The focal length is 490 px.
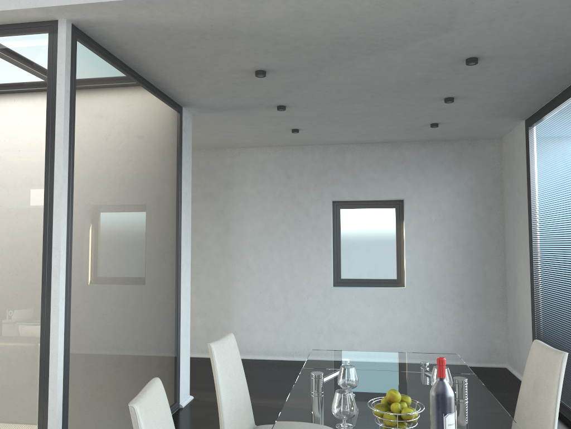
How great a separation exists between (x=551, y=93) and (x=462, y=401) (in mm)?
3055

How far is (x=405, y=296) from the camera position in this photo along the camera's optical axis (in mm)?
6019

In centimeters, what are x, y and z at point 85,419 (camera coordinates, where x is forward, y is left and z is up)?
(292, 118, -121)

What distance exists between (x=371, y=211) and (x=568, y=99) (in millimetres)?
2791

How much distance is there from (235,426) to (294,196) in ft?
13.6

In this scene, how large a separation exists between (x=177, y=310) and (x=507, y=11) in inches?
132

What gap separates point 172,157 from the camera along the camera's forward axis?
430cm

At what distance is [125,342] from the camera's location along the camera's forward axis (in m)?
3.41

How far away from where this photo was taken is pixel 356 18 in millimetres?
2774

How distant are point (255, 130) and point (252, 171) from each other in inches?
40.1

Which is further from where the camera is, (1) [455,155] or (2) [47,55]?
(1) [455,155]

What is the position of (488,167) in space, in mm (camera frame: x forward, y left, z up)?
(5959, -2443, 568)

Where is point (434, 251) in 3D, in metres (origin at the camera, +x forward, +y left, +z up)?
(6.00, -1.80, -0.44)

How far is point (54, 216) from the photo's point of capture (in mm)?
2712

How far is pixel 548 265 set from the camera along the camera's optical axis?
446 centimetres

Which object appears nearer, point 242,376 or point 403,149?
point 242,376

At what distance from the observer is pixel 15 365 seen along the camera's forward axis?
2.70 meters

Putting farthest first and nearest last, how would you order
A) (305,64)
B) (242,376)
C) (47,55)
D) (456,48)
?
(305,64), (456,48), (47,55), (242,376)

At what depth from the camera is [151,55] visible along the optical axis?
330 centimetres

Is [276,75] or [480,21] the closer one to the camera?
[480,21]

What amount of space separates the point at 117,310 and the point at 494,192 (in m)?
4.56

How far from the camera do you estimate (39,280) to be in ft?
8.88

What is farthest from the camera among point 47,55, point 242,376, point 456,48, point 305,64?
point 305,64
